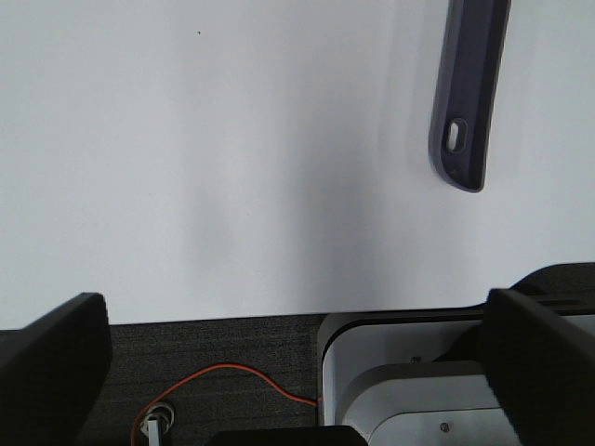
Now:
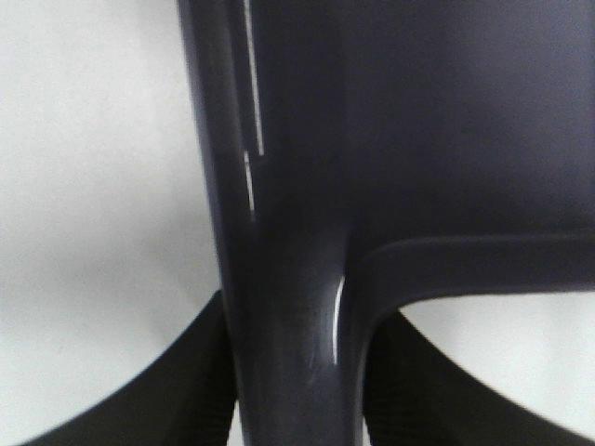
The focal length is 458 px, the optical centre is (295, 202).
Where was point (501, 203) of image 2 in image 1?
out of view
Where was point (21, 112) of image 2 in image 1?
out of view
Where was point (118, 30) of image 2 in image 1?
out of view
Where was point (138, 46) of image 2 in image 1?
out of view
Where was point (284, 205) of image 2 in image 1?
out of view
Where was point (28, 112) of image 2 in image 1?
out of view
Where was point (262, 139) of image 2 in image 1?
out of view
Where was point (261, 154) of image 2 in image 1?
out of view
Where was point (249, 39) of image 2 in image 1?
out of view
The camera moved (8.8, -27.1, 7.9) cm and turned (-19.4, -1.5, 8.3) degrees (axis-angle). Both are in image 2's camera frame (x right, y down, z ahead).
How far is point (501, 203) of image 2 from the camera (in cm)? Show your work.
Match in image 1: out of view, so can't triangulate
Estimated depth: about 12.4 cm
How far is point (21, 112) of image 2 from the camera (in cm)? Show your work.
Match in image 1: out of view, so can't triangulate
Estimated depth: about 11.4 cm
